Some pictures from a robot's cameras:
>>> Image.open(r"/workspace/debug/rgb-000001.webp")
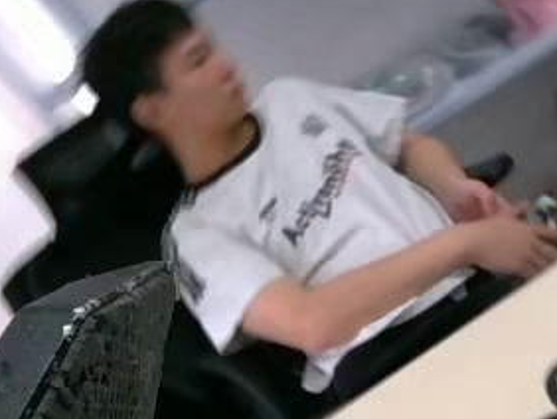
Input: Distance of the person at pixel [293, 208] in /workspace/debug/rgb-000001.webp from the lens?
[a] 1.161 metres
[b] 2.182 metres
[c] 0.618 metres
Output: a
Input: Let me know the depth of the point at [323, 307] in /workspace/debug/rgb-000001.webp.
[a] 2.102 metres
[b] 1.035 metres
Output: b
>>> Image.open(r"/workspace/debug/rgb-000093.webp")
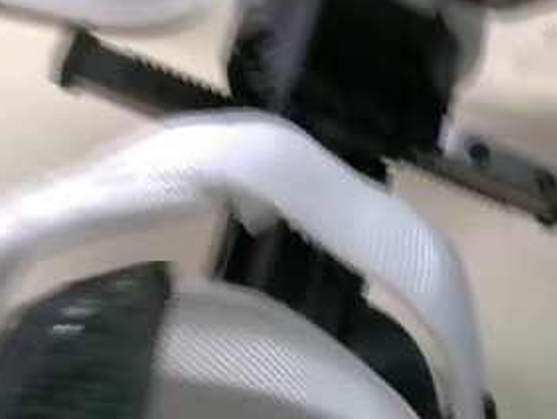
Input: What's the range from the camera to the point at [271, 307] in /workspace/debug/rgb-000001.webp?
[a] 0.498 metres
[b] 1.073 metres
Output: b
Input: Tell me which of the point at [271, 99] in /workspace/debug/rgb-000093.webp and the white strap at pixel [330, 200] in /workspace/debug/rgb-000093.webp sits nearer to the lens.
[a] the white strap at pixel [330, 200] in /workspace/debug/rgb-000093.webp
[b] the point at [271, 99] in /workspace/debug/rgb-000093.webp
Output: a
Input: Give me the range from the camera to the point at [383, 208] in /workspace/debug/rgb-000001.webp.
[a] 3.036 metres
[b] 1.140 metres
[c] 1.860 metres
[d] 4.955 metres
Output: b
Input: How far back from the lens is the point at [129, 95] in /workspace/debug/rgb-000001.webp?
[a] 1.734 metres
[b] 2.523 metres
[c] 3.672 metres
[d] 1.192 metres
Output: d
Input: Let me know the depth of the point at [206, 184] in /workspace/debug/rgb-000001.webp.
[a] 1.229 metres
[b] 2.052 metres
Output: a
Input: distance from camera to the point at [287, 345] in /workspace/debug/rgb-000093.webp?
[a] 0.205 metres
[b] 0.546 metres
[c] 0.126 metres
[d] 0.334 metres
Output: c
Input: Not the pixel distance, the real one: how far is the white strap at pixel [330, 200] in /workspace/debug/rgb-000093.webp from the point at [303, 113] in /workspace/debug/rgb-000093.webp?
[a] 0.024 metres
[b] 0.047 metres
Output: b
